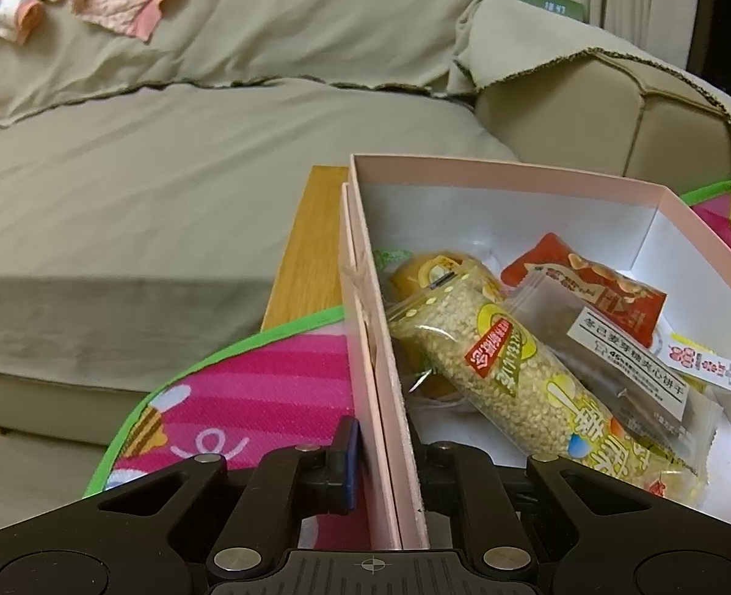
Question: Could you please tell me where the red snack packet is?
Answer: The red snack packet is inside the open box, next to other wrapped snacks.

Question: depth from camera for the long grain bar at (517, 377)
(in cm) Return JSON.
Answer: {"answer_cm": 13.1}

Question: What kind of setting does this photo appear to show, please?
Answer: A living room with a sofa

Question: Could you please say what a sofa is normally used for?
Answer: A sofa is normally used for sitting or relaxing on.

